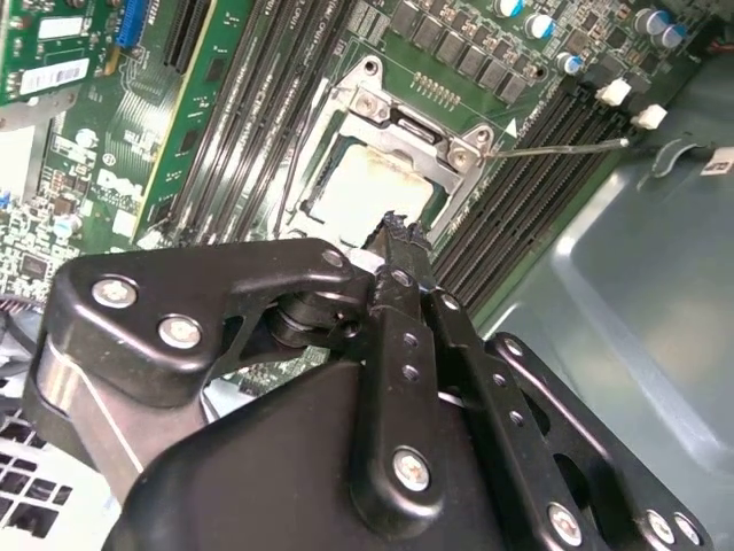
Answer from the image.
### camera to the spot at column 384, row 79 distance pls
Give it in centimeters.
18.4

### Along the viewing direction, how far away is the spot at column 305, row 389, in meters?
0.076

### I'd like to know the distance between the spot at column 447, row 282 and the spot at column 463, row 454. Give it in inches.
6.2

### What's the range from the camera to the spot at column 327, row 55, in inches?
7.0

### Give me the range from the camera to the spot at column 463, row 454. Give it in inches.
3.1

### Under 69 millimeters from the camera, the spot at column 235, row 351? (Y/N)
N

